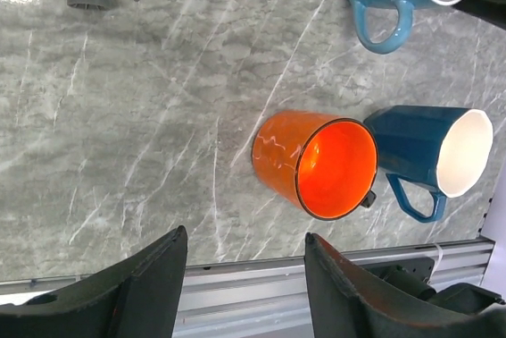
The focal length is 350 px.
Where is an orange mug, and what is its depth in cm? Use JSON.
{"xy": [317, 158], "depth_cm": 35.9}
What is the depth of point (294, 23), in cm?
32.2
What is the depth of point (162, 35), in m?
0.272
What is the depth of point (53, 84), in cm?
24.8
